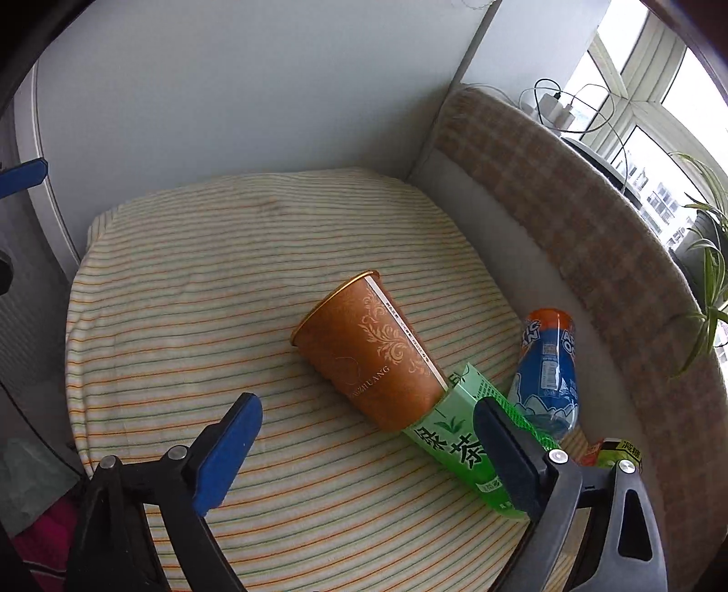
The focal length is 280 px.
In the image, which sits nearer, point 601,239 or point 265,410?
point 265,410

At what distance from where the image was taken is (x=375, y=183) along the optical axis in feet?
1.229

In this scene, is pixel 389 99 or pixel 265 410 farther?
pixel 389 99

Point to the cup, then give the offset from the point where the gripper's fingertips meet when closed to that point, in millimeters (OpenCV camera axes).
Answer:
(369, 355), offset (1, -14, 18)

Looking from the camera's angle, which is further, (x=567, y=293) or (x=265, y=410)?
(x=567, y=293)

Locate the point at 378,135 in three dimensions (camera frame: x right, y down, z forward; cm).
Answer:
(2.2, -29.9, 40.1)

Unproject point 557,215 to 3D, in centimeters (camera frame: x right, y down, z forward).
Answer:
(24.0, -12.4, 27.6)

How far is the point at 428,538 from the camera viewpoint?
145 millimetres

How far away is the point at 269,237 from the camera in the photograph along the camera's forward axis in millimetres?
251

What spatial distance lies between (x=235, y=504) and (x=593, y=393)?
15.68 inches

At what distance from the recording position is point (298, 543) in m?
0.124

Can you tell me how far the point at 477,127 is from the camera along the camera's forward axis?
1.099ft

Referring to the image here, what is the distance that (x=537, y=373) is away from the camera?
190 mm

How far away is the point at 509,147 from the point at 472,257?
17.5 cm

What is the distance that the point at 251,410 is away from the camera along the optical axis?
9.3cm

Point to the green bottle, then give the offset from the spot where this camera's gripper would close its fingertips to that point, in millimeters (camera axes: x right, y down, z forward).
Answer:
[460, 442], offset (55, 39, 17)

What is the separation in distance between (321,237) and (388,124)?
27.7cm

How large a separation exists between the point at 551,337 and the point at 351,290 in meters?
0.189

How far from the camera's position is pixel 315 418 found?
0.577ft
